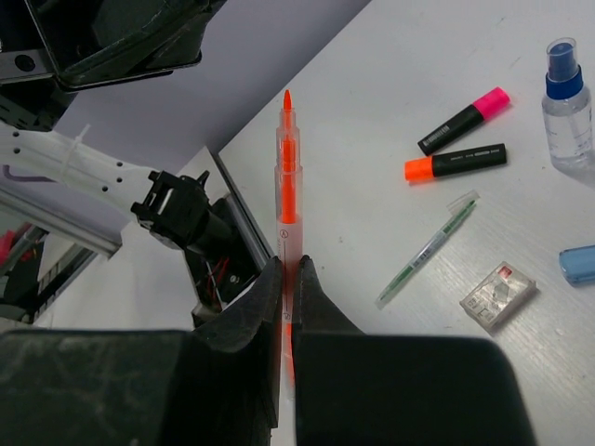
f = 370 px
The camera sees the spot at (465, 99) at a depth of 44 cm.
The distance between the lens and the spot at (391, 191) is 44 cm.
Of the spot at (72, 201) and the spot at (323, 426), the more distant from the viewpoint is the spot at (72, 201).
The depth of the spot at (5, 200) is 64 cm.
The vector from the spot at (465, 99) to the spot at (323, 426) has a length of 48 cm.
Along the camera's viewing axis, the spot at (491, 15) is 49 cm out.
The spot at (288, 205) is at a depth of 13 cm.
